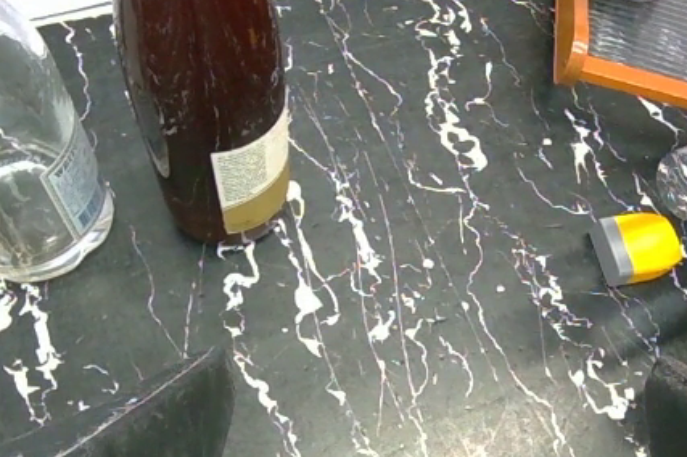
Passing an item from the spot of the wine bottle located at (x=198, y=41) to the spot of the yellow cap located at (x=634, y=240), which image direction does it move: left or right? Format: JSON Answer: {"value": "right"}
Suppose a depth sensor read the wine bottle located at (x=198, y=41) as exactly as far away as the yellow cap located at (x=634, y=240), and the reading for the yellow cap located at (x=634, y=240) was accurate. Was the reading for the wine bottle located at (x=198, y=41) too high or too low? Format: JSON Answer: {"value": "too high"}
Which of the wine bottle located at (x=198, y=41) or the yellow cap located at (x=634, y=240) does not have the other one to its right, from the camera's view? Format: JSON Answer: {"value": "the yellow cap"}
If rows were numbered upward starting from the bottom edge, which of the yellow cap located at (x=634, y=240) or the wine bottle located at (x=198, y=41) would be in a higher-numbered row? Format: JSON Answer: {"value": "the wine bottle"}
